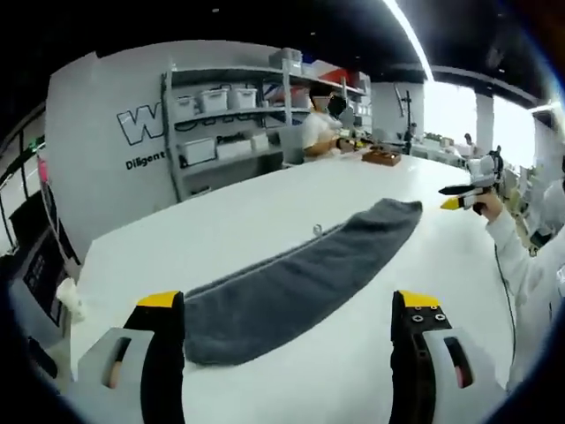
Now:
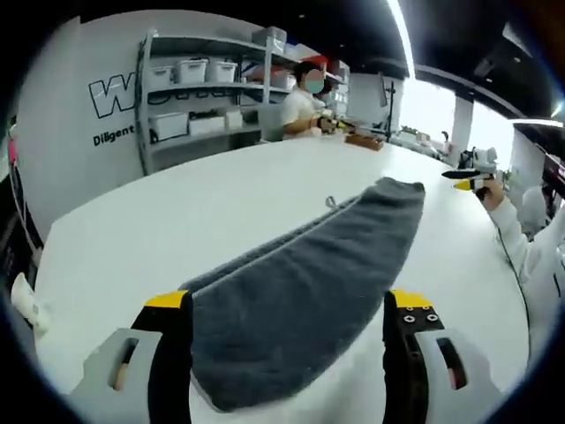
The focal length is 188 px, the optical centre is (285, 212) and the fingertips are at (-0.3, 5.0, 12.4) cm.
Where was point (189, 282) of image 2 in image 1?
[194, 289]
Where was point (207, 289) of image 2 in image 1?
[202, 295]
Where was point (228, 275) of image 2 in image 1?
[220, 285]
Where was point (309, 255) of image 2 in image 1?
[281, 275]
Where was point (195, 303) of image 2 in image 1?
[188, 305]
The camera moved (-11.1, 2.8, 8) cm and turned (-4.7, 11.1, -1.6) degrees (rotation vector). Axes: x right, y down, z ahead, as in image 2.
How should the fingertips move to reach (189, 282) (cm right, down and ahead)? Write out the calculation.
Same point in image 1: (194, 289)
Lens distortion: too large to triangulate
Estimated depth ≈ 20.7 cm
Right of the camera ≈ -12.4 cm
Down from the camera ≈ 9.0 cm
From the fingertips = (right, down, depth) − fingertips = (-12.4, 9.0, 20.7) − (-0.3, 5.0, 12.4) = (-12.1, 4.0, 8.3) cm
Is that point where the fingertips would close? no
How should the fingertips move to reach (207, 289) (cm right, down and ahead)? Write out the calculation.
Same point in image 1: (202, 295)
Lens distortion: too large to triangulate
Estimated depth ≈ 19.5 cm
Right of the camera ≈ -9.2 cm
Down from the camera ≈ 9.1 cm
From the fingertips = (right, down, depth) − fingertips = (-9.2, 9.1, 19.5) − (-0.3, 5.0, 12.4) = (-8.9, 4.1, 7.1) cm
Is that point where the fingertips would close? no
